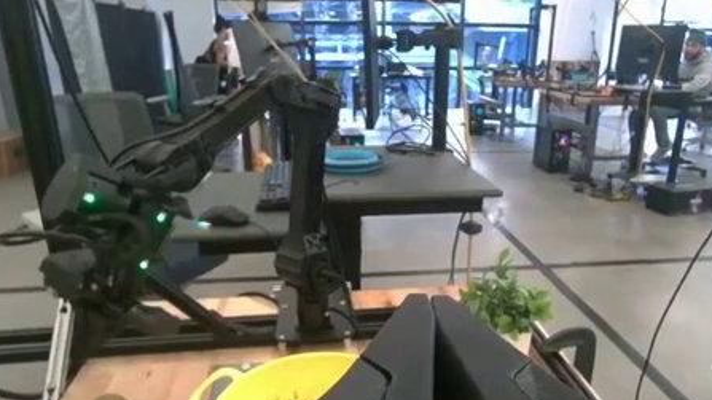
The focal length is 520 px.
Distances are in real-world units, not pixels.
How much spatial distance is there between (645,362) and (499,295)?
1.73m

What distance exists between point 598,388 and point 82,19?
16.109ft

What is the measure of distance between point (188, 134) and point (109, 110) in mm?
1682

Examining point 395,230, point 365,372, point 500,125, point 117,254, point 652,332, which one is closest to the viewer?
point 365,372

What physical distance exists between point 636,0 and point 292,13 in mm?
3509

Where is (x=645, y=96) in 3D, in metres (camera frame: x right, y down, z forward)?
(2.416, -0.862, 4.184)

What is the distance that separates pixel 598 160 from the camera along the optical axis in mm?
4799

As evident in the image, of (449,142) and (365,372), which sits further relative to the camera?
(449,142)

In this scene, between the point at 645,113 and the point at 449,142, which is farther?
the point at 645,113

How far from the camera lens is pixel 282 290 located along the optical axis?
3.257 feet

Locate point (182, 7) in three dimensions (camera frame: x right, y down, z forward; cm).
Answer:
(-177.4, -197.7, 552.5)

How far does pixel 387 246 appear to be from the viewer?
3480 mm

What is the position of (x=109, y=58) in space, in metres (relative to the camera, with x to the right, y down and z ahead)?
(-2.293, -1.316, 5.023)

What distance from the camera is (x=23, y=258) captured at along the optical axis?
3322mm

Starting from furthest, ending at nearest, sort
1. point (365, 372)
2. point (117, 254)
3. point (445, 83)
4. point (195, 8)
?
1. point (195, 8)
2. point (445, 83)
3. point (117, 254)
4. point (365, 372)

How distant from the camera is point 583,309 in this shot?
8.475ft

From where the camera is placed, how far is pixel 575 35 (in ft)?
17.64

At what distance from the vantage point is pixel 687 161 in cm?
456.3

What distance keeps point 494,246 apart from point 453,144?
74.78 inches

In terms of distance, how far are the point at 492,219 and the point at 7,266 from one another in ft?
10.69

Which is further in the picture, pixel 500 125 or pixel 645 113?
pixel 500 125

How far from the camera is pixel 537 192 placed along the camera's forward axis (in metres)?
4.59

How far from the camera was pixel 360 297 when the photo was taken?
1.00 meters
